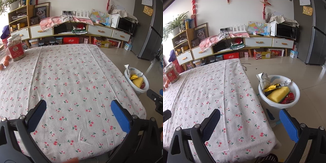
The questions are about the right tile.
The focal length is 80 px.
In this picture, how far from the camera is the yellow sponge located at (278, 94)? Don't use digits.
eleven inches

What is the distance between the camera and the surface at (261, 84)? Don't use digits.
twelve inches

Which object has the greater depth, the surface at (300, 46) or the surface at (269, 96)?
the surface at (300, 46)

Compared to the surface at (277, 30), how much farther from the lens is the surface at (260, 31)? Don't use digits.
eight inches

distance from camera to the surface at (241, 40)? Don't use digits.
forty-seven inches

From the camera, how far is the surface at (188, 117)? Don't use digits.
eight inches

Calculate the distance from the yellow sponge located at (278, 94) to the surface at (300, 46). Don't use digits.
sixty-two inches

